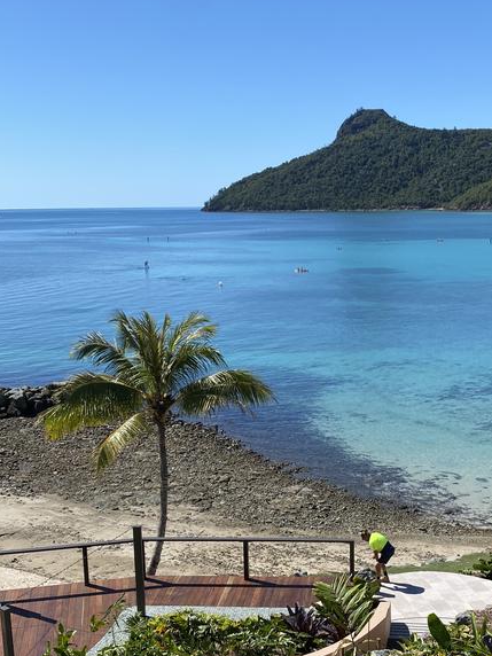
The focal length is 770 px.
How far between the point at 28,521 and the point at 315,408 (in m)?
14.8

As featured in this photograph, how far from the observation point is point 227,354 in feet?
154

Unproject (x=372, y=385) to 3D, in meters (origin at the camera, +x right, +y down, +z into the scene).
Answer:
(6.16, 2.85, 37.11)

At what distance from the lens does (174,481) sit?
25520 millimetres

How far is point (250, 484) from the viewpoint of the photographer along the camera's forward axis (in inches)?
968

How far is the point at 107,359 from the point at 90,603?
237 inches

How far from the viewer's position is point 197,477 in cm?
2562

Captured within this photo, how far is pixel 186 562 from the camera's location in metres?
18.4

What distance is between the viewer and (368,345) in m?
47.4

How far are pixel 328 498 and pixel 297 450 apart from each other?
5084 mm

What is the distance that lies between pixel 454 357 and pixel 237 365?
12353 mm

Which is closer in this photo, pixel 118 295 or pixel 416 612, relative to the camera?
pixel 416 612

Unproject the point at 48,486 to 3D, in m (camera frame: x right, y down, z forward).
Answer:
(-6.41, 5.22, 25.35)

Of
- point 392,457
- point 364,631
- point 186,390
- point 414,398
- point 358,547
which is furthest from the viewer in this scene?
point 414,398

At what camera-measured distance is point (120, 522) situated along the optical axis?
21709 mm

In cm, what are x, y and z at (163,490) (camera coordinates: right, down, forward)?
(-175, 347, 1635)

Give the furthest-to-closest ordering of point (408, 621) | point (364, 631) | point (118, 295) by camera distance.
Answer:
point (118, 295), point (408, 621), point (364, 631)

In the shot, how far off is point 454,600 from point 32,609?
6561 mm

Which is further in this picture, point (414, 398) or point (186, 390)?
point (414, 398)

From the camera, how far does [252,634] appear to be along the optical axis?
348 inches

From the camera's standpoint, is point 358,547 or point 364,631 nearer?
point 364,631

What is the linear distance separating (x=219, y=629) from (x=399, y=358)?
35.6 m

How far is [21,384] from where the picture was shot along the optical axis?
130 feet
